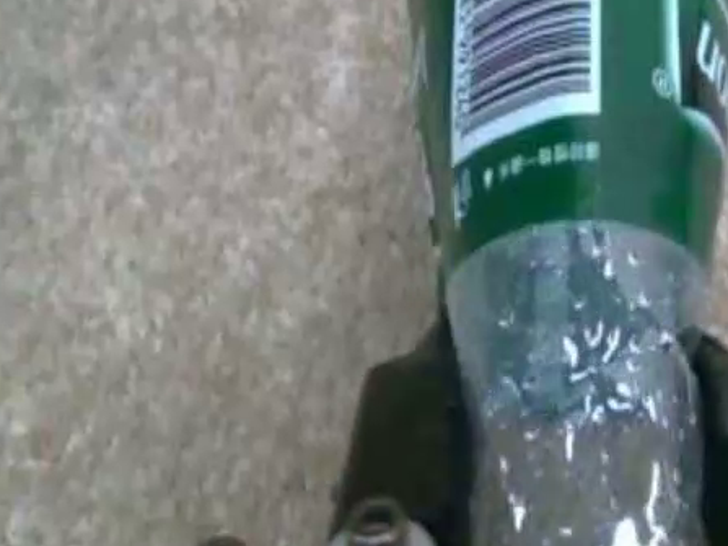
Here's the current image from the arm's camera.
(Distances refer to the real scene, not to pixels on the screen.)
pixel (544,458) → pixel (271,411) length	7.2 centimeters
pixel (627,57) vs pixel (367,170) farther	pixel (367,170)
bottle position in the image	(583,103)
